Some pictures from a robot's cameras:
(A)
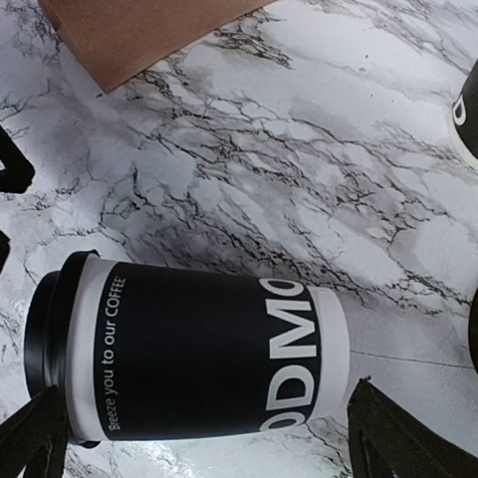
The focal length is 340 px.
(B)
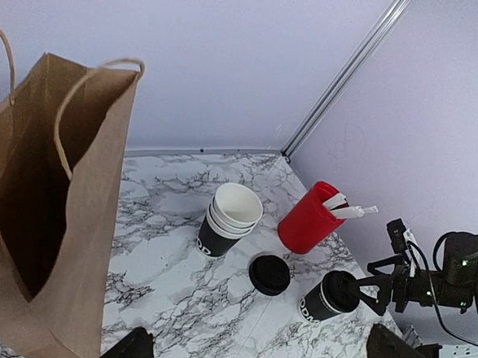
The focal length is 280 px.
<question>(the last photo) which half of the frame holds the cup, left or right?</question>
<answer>Right</answer>
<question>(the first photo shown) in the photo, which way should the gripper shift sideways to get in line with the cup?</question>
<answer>Left</answer>
